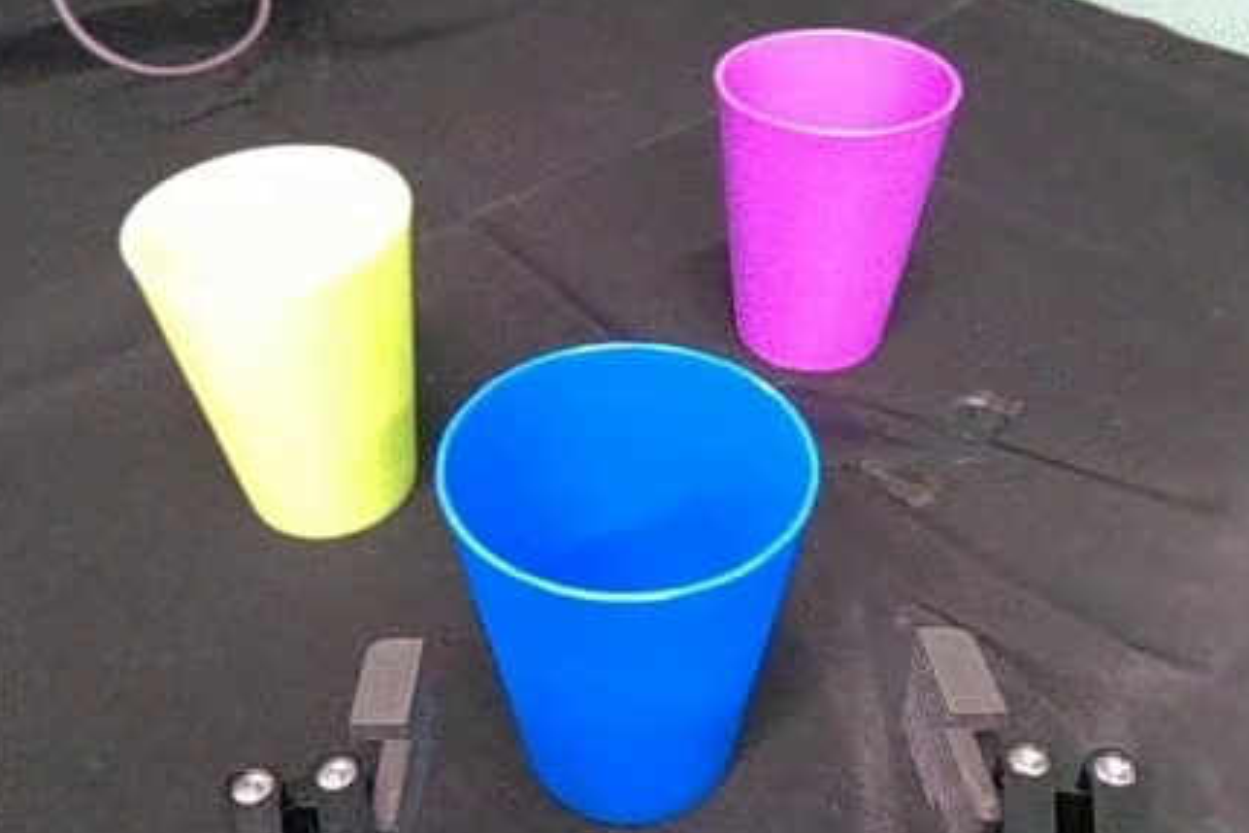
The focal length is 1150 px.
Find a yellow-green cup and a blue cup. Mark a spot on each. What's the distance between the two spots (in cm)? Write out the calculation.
Yellow-green cup: at (266, 254), depth ≈ 28.1 cm
Blue cup: at (627, 487), depth ≈ 23.6 cm
Gap across the image ≈ 10.4 cm
Depth gap = 28.1 − 23.6 = 4.5 cm
Distance = √(gap across the image² + depth gap²) = √(10.4² + 4.5²) = 11.3 cm
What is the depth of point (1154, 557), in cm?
28.3
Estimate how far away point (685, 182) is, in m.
0.426
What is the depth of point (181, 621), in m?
0.275
